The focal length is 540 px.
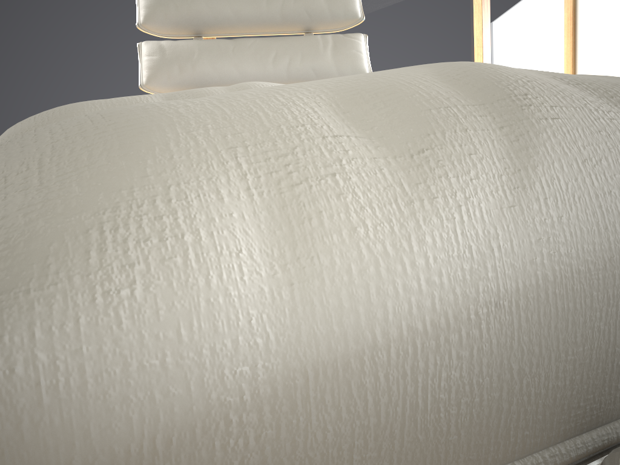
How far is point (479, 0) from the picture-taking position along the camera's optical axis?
11.0ft

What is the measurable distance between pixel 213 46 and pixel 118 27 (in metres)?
1.15

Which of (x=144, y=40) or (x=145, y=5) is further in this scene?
(x=144, y=40)

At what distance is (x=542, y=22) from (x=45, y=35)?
3.16 metres

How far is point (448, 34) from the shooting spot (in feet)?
10.6

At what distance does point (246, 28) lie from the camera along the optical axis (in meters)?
1.35

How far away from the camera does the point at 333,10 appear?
4.41 feet

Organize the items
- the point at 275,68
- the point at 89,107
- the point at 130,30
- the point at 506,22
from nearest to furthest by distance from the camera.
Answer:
the point at 89,107 → the point at 275,68 → the point at 130,30 → the point at 506,22

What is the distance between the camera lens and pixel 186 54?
1.25 m

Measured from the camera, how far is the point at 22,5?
201cm

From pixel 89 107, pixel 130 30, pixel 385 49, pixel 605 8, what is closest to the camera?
pixel 89 107

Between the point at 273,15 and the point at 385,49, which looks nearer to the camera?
the point at 273,15

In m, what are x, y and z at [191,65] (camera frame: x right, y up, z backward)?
(-0.28, 0.35, -1.25)

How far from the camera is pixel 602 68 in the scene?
389cm

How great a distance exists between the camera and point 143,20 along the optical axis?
1.29 m

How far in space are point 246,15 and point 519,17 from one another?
2.86 m

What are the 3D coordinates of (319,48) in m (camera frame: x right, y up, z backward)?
(0.02, 0.40, -1.29)

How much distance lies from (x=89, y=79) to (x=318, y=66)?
1.26 metres

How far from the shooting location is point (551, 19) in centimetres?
376

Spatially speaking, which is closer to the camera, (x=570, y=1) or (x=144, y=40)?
(x=144, y=40)

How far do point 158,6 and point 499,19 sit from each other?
9.21 feet

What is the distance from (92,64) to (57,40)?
148 mm

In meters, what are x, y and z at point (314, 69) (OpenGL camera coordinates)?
(0.01, 0.35, -1.30)
